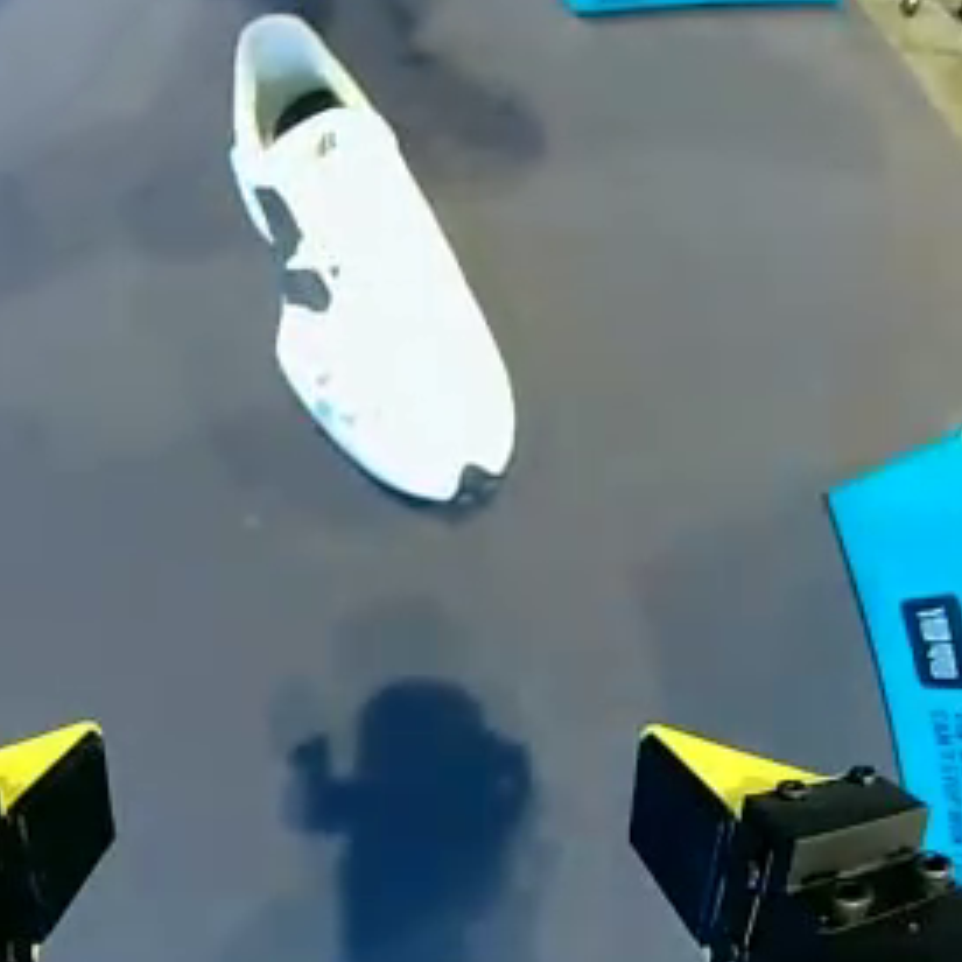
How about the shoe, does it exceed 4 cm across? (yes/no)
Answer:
Yes.
